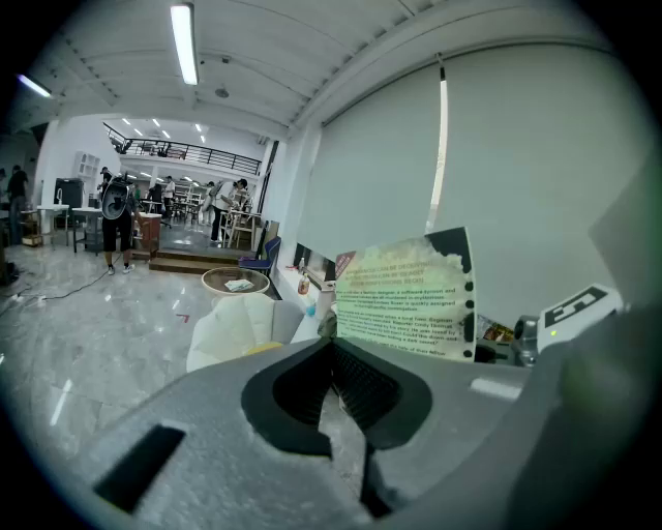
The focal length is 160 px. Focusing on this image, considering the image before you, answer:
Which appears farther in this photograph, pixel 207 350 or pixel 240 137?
pixel 240 137

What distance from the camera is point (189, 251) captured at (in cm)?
224.4

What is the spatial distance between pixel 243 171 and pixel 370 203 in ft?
24.35

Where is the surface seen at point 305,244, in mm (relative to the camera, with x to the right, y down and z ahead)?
(-322, -196, 1905)

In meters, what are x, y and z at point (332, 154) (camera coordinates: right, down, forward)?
(0.009, -1.239, 1.625)

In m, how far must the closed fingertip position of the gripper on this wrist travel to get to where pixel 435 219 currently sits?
0.84

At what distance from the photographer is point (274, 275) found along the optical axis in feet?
7.32

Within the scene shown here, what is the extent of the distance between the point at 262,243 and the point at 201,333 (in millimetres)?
2546

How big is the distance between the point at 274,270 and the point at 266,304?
3.893 feet

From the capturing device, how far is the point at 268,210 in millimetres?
3040

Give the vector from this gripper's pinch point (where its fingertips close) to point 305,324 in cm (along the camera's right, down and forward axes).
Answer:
(-20.0, 41.9, 98.7)

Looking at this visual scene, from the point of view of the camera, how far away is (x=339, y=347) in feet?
0.30

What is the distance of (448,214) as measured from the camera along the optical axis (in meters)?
0.66

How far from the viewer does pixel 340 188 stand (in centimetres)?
142.2

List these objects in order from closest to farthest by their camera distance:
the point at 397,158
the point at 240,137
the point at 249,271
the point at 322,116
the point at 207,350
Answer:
the point at 207,350, the point at 397,158, the point at 249,271, the point at 322,116, the point at 240,137

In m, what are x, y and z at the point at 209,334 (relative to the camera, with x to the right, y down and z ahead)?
(-0.686, 0.417, 0.698)

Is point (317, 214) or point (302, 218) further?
point (302, 218)

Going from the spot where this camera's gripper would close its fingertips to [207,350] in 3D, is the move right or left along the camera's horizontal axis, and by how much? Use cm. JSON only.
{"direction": "left", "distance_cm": 67.0}

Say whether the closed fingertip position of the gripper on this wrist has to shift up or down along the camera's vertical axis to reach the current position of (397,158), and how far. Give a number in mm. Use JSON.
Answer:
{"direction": "up", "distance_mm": 754}

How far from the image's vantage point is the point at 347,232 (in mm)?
1289

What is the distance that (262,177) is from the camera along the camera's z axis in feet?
19.40

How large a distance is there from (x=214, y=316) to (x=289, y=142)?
125.41 inches

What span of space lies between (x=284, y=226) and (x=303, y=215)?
0.29m

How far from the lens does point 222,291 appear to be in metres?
1.03

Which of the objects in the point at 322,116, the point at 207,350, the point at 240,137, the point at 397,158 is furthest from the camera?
the point at 240,137

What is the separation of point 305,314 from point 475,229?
47.39 inches

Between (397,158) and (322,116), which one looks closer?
(397,158)
